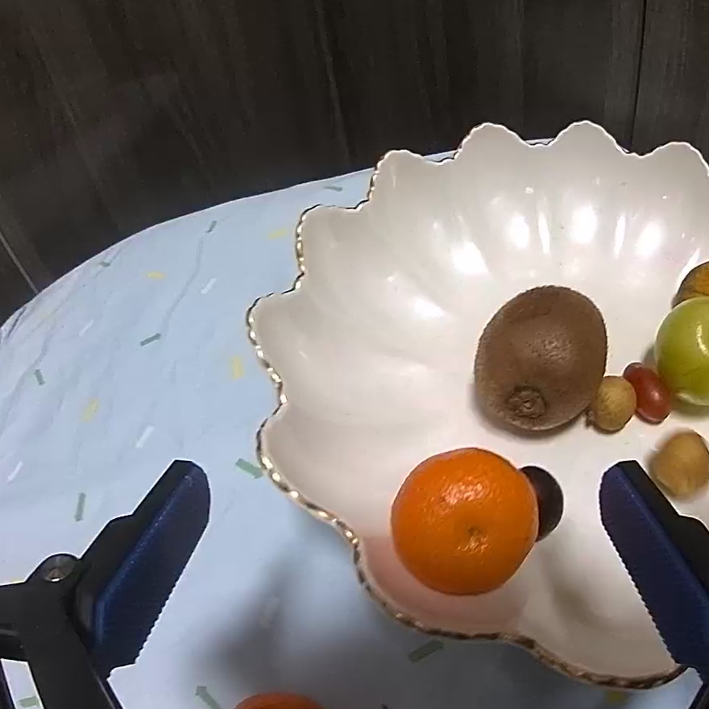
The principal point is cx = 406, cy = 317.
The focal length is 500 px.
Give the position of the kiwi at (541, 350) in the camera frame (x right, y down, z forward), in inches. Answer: 2.0, 0.4, 7.2
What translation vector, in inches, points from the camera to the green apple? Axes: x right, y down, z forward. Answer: 5.0, 0.2, 7.2
